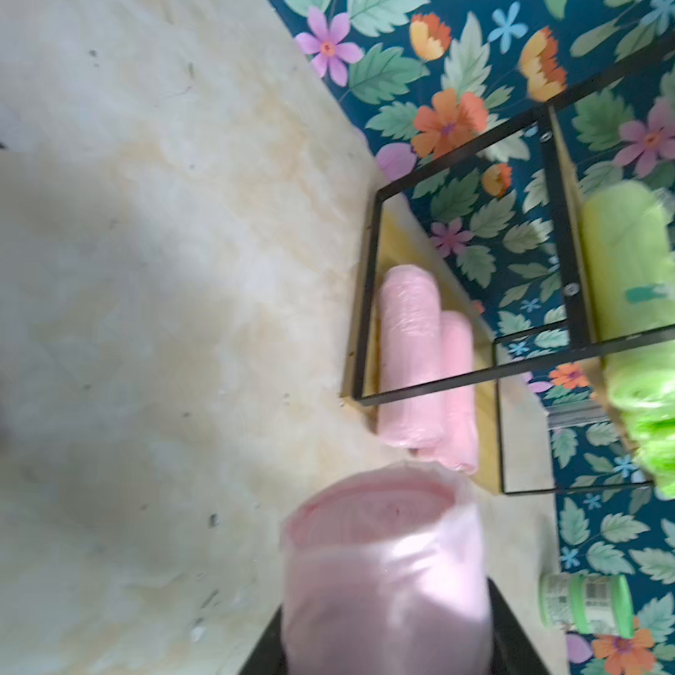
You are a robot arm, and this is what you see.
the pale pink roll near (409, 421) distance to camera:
30.7 centimetres.
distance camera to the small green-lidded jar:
54.2 centimetres.
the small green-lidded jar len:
11.6 centimetres.
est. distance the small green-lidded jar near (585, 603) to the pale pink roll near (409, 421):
41.6 centimetres.
